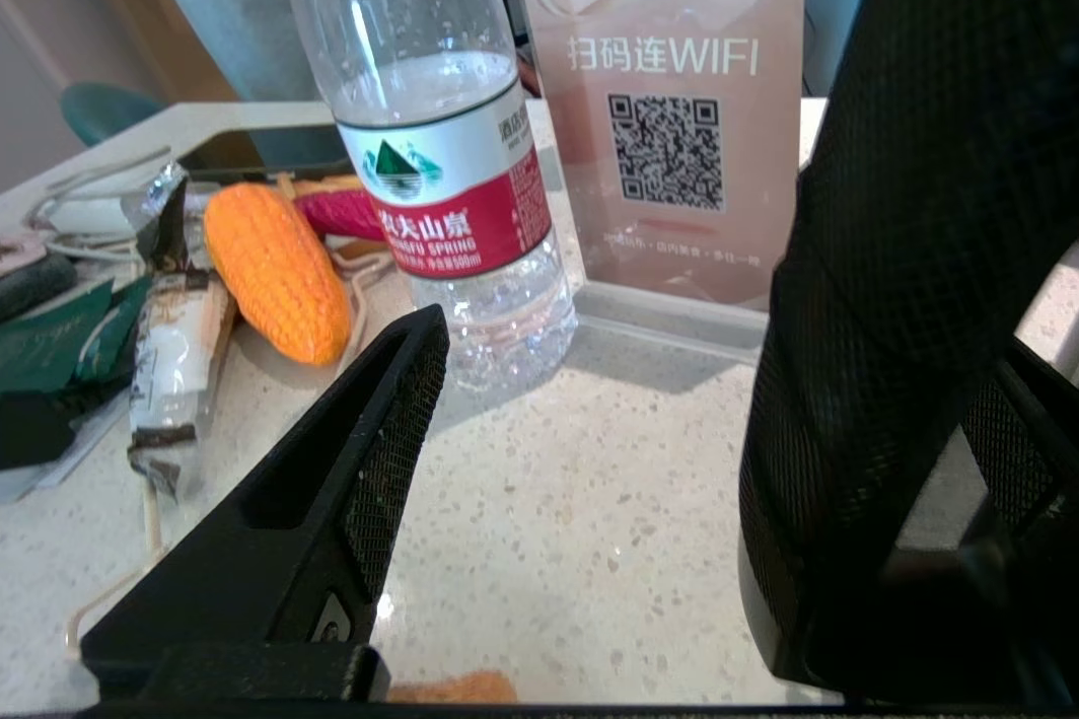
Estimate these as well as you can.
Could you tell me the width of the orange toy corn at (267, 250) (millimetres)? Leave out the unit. 45
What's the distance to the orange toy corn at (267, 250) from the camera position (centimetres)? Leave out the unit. 30.9
